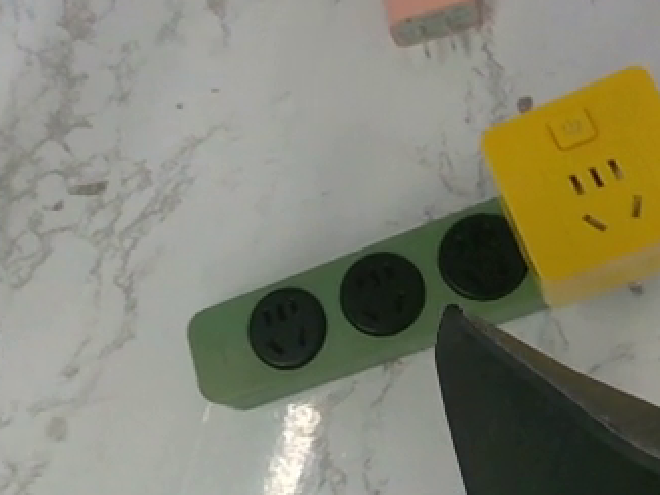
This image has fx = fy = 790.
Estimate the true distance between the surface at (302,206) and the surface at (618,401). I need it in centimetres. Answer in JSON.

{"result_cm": 30.1}

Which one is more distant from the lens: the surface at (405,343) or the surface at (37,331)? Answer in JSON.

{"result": "surface at (37,331)"}

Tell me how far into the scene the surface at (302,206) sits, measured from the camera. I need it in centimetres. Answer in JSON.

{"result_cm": 40.0}

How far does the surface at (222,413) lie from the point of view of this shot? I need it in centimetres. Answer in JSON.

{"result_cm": 38.2}

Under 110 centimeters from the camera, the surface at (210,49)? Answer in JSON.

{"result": true}

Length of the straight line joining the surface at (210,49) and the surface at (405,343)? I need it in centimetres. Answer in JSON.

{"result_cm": 20.9}

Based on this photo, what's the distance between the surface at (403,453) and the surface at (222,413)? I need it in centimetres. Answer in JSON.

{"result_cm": 8.9}

